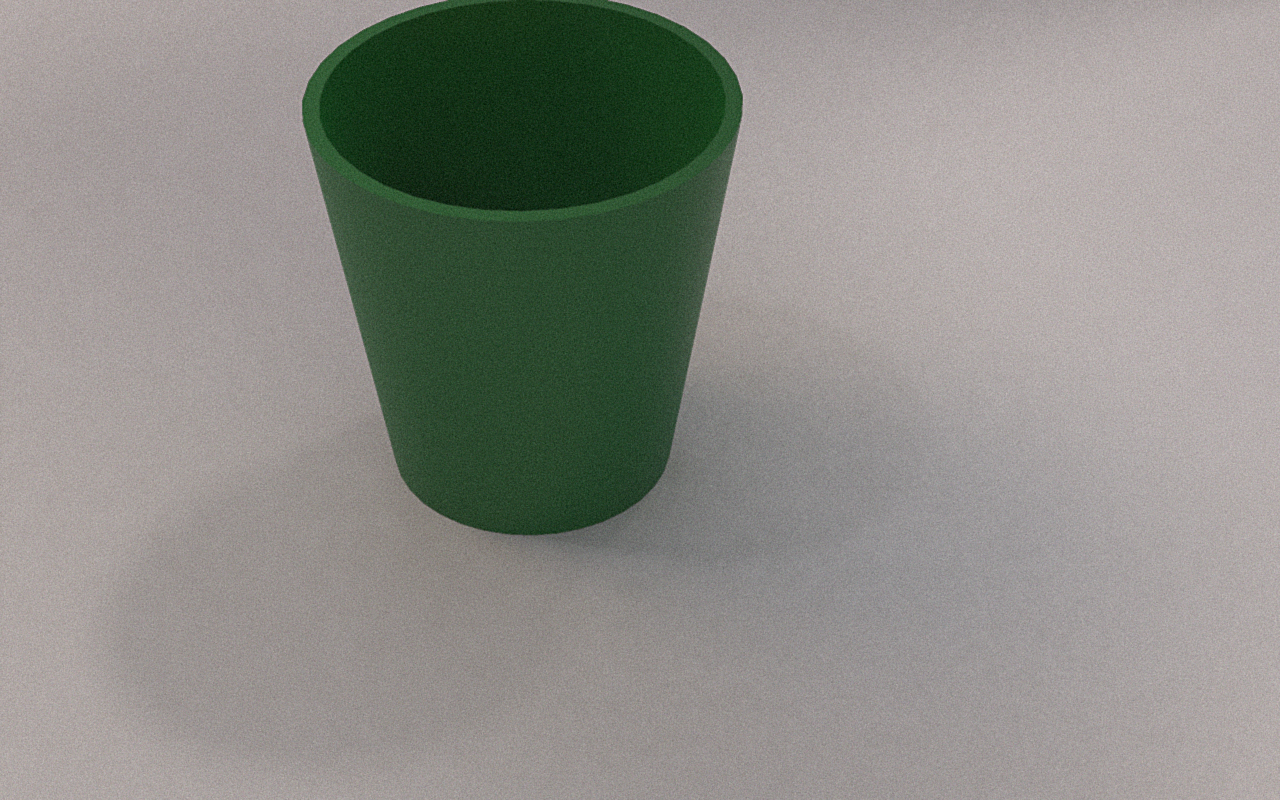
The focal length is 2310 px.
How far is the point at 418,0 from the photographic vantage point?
59.4cm

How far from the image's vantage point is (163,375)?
471mm

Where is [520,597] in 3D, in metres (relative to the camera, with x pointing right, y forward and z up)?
(-0.022, 0.420, -0.036)

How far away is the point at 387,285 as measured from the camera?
39.7cm

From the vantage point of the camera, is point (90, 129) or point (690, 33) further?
point (90, 129)

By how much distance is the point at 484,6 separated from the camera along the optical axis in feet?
1.42

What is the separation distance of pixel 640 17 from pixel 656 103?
16 millimetres

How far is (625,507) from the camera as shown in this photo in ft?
1.44

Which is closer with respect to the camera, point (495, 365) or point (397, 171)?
point (495, 365)

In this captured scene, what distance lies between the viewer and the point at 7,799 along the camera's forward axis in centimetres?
38.1

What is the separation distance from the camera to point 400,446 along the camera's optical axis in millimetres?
434

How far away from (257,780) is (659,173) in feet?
0.45

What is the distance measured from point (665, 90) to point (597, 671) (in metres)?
0.11

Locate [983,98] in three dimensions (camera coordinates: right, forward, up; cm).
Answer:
(8.3, 55.8, 7.3)

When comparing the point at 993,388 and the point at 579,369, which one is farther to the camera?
the point at 993,388

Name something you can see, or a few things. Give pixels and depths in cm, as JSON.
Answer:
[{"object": "cup", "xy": [526, 306], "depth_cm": 38.9}]

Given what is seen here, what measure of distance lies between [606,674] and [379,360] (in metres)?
0.07

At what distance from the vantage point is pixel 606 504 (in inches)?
17.04
